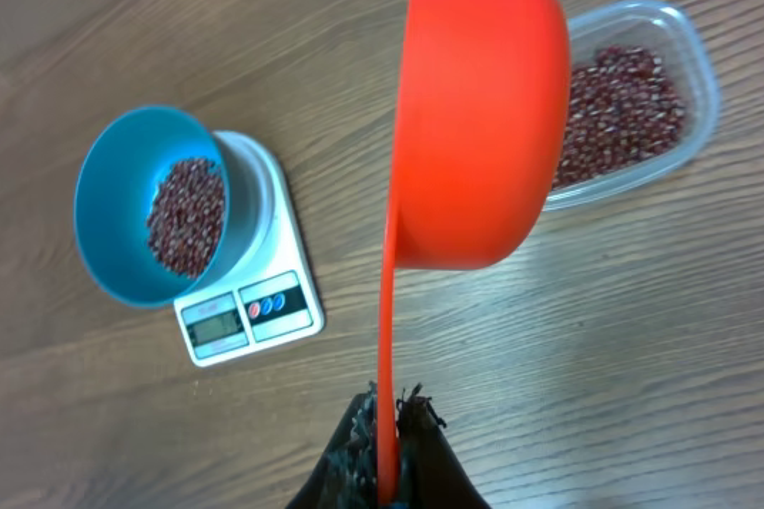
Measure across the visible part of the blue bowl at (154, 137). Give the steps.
Actual size: about 15.9 cm
Opposite edges: (114, 122), (190, 291)
Apparent size = sqrt((190 - 114)^2 + (291 - 122)^2) = 185 px
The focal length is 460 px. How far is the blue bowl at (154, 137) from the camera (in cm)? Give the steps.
Distance from the camera = focal length * actual size / apparent size = 460 * 15.9 / 185 = 39.5 cm
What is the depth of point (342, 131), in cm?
44.3
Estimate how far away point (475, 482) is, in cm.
39.4
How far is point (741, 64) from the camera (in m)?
0.343
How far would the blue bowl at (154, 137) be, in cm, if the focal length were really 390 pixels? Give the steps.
Distance from the camera = focal length * actual size / apparent size = 390 * 15.9 / 185 = 33.5 cm
